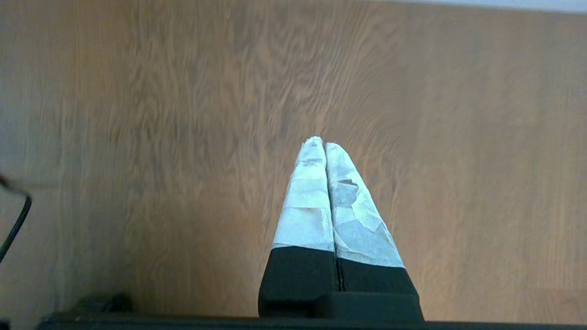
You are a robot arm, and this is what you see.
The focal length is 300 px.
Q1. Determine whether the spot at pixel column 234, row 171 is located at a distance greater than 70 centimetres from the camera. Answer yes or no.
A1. no

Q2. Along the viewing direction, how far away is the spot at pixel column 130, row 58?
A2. 21.3 inches

